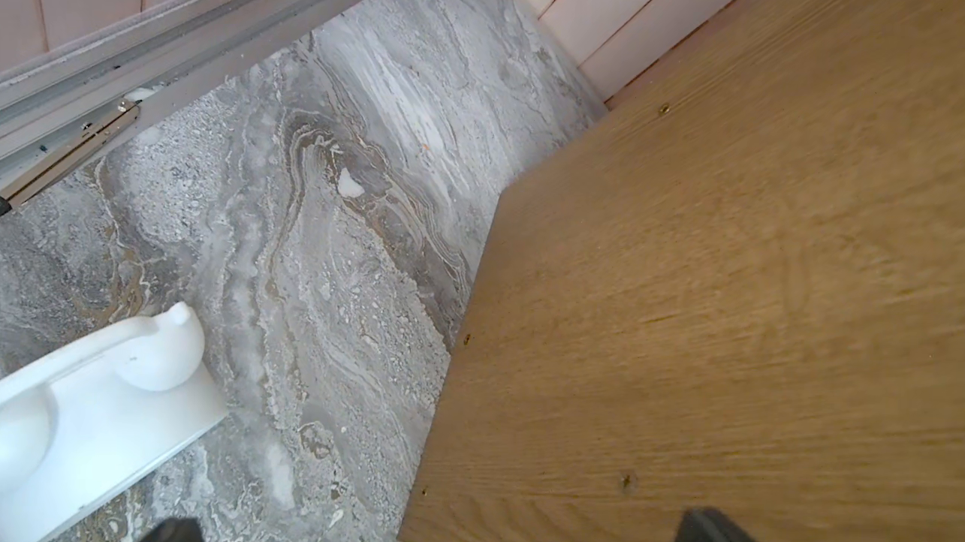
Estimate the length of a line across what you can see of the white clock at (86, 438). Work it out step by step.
Real size ~ 5.2 cm
Opposite edges: (37, 359), (120, 491)
Size in the image = sqrt((120 - 37)**2 + (491 - 359)**2) = 156 px
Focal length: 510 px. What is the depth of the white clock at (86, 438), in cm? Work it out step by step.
Distance from the camera = focal length * real size / size in the image = 510 * 5.2 / 156 = 17.0 cm
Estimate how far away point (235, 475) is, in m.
0.26
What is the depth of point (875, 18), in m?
0.19
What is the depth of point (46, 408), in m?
0.16
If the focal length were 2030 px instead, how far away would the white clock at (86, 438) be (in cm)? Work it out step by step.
Distance from the camera = focal length * real size / size in the image = 2030 * 5.2 / 156 = 67.7 cm
